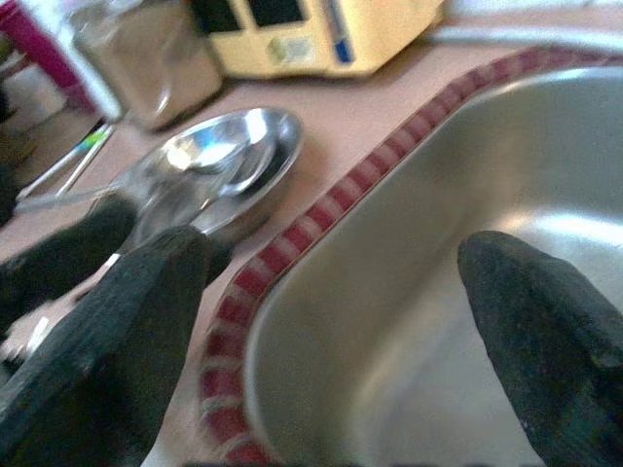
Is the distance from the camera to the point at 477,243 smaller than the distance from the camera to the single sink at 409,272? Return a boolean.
True
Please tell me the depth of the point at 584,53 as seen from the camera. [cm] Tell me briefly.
Maybe 26.0 centimeters.
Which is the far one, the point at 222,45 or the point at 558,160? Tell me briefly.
the point at 222,45
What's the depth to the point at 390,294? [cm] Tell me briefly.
29.6 centimeters, roughly.
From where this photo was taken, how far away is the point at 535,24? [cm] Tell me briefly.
About 30.9 centimeters.
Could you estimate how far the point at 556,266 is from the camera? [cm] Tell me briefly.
Close to 7.3 centimeters.
